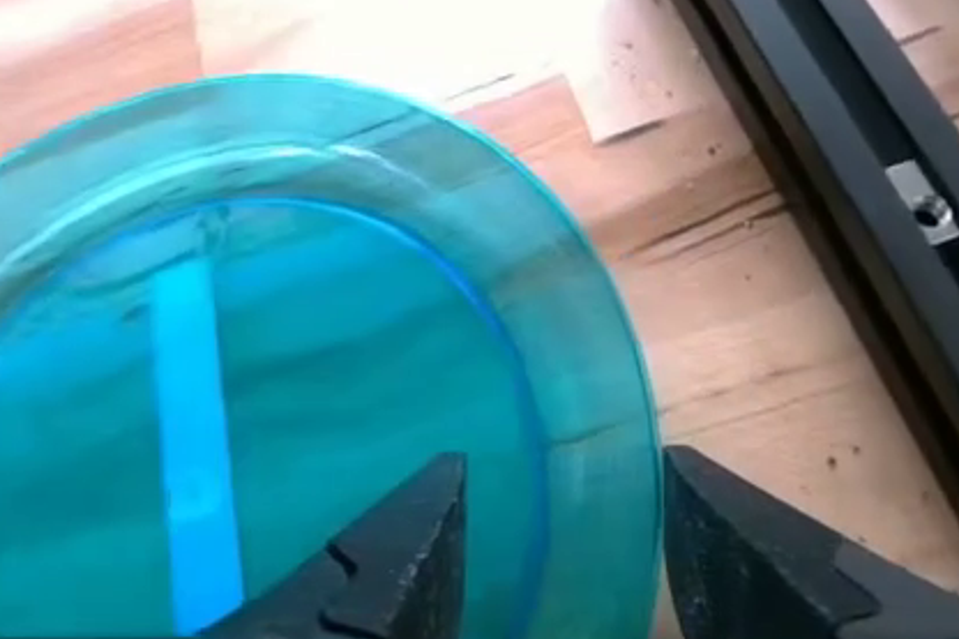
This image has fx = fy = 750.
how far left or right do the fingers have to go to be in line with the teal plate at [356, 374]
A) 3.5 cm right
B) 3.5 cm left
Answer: B) 3.5 cm left
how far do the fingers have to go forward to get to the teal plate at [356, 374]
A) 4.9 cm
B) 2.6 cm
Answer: B) 2.6 cm
